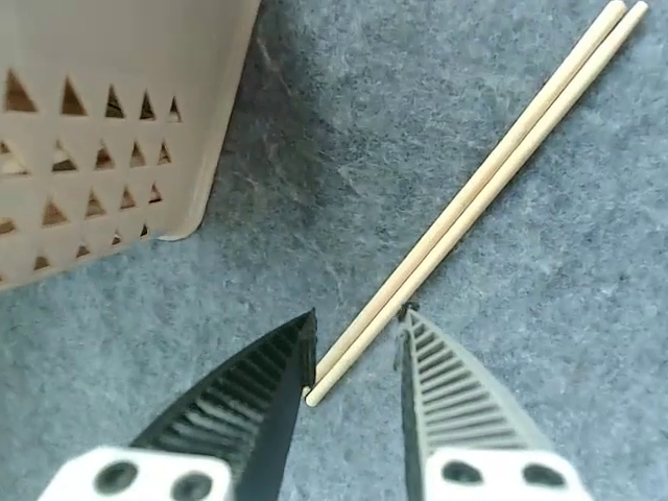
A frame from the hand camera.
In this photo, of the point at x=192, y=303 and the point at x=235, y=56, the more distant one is the point at x=192, y=303.
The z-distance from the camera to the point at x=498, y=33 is 0.162 meters.
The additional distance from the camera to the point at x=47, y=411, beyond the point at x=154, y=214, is 0.085 meters.
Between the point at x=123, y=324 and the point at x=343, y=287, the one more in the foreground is the point at x=343, y=287.
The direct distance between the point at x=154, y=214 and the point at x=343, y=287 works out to 0.080 meters.
